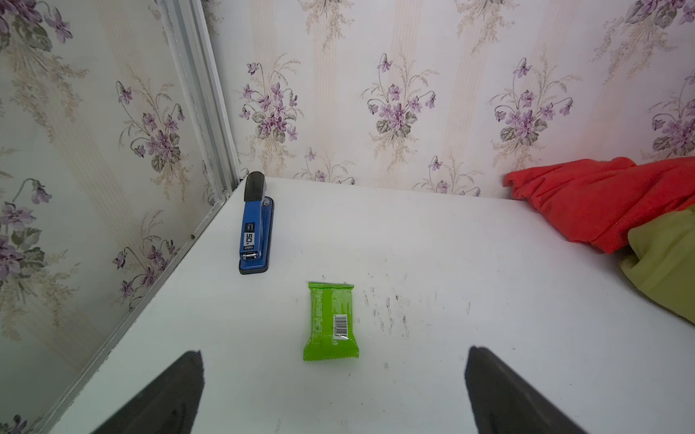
- Which has more distance from the camera: the spot at pixel [574, 265] or the spot at pixel [478, 343]?
= spot at pixel [574, 265]
- Work out how far the spot at pixel [350, 116] is from the camera's viewpoint. (Unit: millimetres)
= 484
- how far away is the spot at pixel [379, 406] from the camera in this shot
(Unit: millimetres)
= 243
- What's the camera's distance to the spot at pixel [514, 335], in millimetres?
= 297
- Give me the direct distance from the spot at pixel [350, 116] to the spot at pixel [574, 265]. (Unit: millimetres)
= 391
- How far is the spot at pixel [481, 146] from where the picture was taken, in millimetres?
= 483
- Find the depth of the spot at pixel [529, 49]. (Unit: millimetres)
= 412
